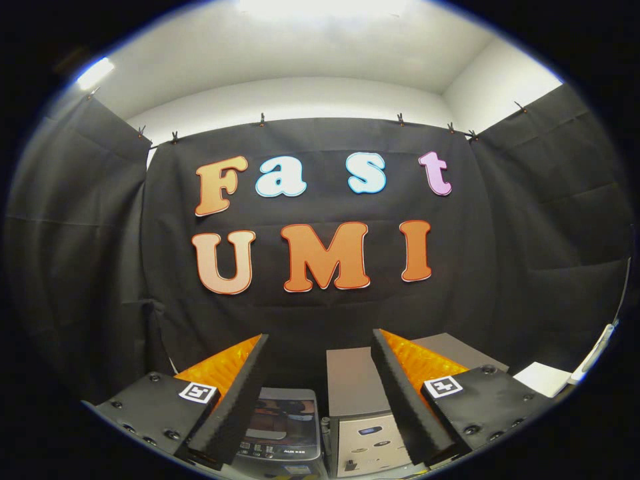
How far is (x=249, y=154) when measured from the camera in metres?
1.11

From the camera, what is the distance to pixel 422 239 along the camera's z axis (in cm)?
99.2

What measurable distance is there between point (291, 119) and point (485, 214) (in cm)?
139.4

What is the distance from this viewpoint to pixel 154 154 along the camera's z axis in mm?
1087

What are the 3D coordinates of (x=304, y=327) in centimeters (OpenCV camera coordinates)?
(-6.8, 43.7, 88.0)

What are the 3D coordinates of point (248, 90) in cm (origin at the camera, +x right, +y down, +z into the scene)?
(-64.5, -157.2, 144.9)

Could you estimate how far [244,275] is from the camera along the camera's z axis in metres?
0.93

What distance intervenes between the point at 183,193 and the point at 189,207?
0.397 ft

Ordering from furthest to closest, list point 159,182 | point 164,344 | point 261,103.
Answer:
point 261,103, point 159,182, point 164,344

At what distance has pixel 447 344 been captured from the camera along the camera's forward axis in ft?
1.52

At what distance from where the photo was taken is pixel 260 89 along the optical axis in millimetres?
1471

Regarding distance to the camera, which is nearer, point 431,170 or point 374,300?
point 374,300

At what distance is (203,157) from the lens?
110.2 centimetres

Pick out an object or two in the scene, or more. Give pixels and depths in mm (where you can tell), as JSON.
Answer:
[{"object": "small top-loading washing machine", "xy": [282, 426]}, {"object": "grey box-shaped appliance", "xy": [357, 390], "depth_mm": 337}, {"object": "white sheet", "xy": [543, 377]}, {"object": "white bar", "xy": [595, 352]}]

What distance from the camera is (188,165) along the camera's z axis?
42.68 inches

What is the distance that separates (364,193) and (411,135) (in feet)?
2.20

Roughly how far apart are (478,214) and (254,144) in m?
1.41
